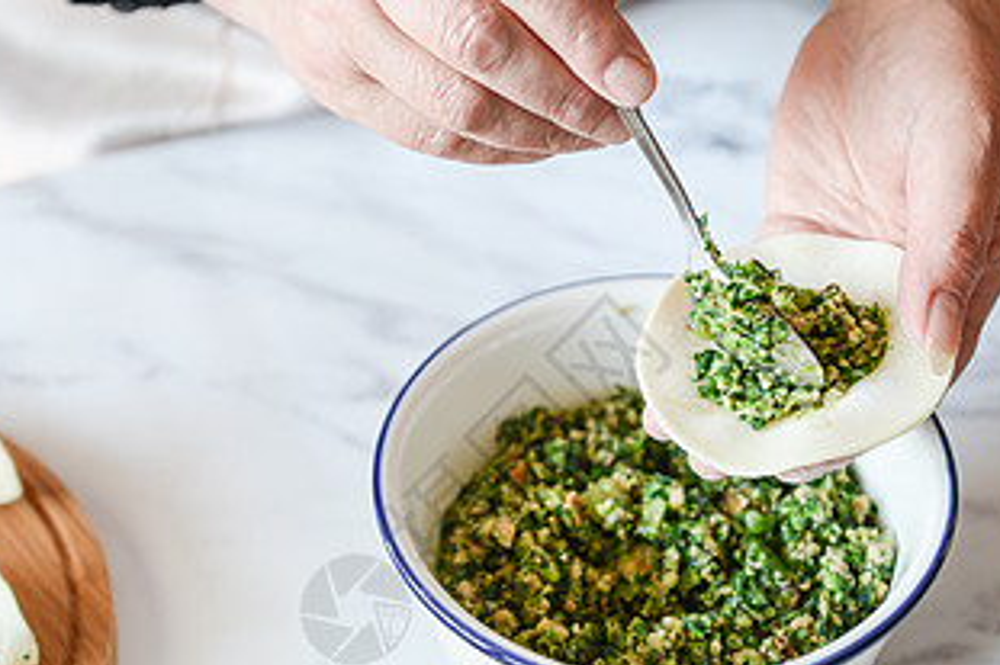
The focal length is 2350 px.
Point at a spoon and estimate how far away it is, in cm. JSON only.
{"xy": [702, 255], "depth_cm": 69.6}
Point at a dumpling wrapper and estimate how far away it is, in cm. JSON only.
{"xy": [808, 428], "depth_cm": 66.4}
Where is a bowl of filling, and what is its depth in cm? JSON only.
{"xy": [638, 554], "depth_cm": 70.5}
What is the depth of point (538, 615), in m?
0.684
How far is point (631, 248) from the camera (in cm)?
87.3
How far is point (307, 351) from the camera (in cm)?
83.4
